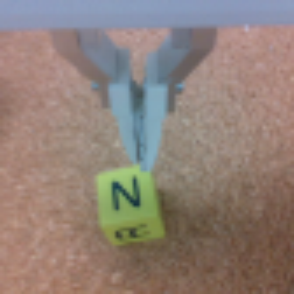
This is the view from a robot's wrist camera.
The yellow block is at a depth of 20cm.
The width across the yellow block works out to 3cm.
